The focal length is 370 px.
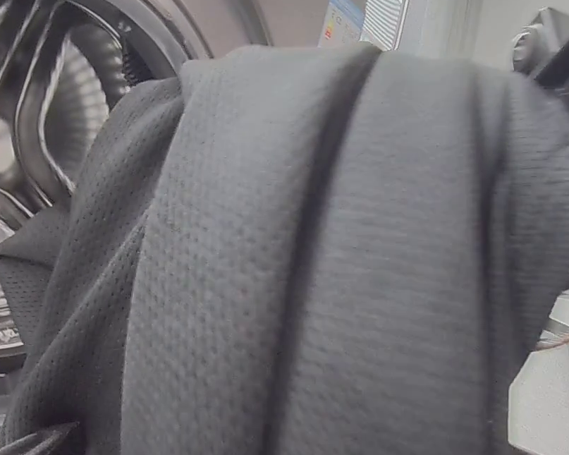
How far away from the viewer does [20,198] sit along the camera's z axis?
0.412 m

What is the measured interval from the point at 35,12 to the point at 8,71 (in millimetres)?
87

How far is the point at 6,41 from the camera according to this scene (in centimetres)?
34.4

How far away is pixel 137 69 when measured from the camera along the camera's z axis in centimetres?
26.3

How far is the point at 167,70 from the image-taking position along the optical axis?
24.3 cm

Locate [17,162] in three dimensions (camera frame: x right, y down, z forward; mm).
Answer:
(-340, -87, 396)

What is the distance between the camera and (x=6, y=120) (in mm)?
368

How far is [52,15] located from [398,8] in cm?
198.7

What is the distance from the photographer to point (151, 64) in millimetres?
248

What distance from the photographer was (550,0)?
1.862 meters

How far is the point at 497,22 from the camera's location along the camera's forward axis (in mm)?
2077

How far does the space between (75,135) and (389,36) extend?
1.869 m

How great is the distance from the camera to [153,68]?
25.0 cm

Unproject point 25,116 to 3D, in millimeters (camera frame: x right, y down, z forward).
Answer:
(-321, -144, 384)

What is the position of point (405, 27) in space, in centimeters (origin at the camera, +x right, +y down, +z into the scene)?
(69.8, -112.8, 189.2)
